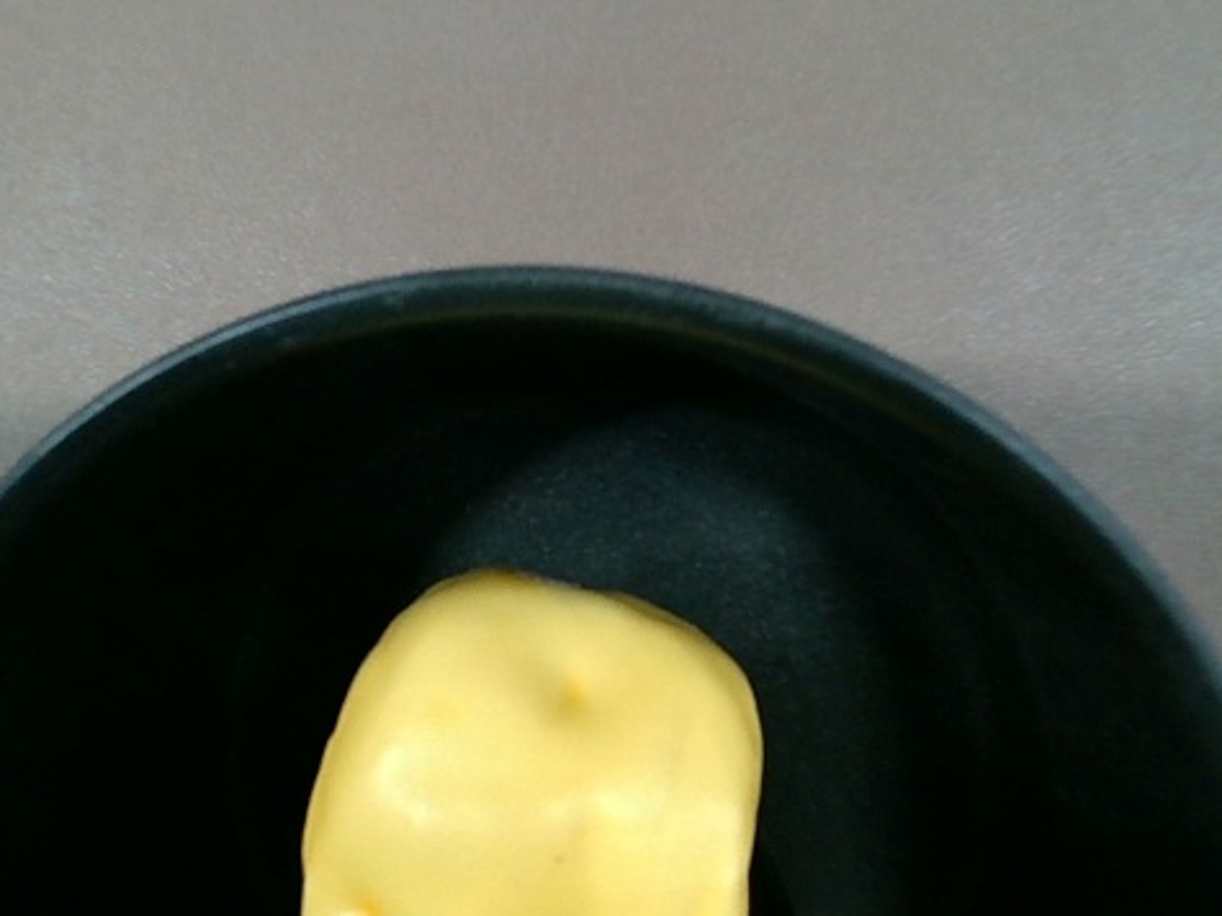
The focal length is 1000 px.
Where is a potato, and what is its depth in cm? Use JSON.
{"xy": [541, 819], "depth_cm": 11.5}
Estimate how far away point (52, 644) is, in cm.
13.7
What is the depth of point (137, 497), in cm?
13.3
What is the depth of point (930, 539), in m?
0.17
